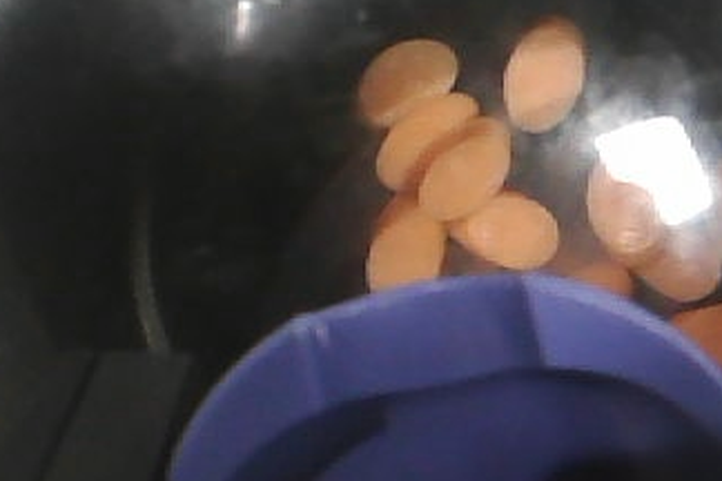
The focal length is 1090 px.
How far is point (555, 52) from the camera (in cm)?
24.2
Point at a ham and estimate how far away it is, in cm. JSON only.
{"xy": [469, 174], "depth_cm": 24.3}
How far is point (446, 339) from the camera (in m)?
0.092
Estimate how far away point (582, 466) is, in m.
0.098
